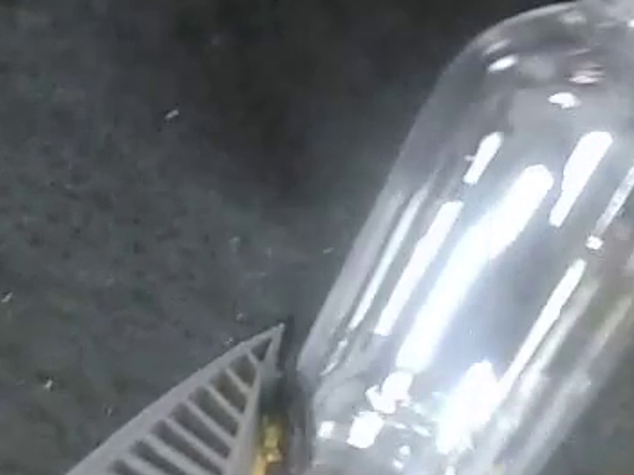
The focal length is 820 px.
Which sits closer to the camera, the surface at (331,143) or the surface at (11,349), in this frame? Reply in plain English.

Between the surface at (11,349) and the surface at (331,143), the nearer to the camera turns out to be the surface at (331,143).

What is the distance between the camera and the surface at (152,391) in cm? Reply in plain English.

The surface at (152,391) appears at a camera distance of 16.7 centimetres.

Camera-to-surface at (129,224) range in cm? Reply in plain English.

The range from the camera to the surface at (129,224) is 15.5 centimetres.

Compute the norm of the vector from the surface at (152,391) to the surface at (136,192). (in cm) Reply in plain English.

The distance of the surface at (152,391) from the surface at (136,192) is about 4.1 centimetres.

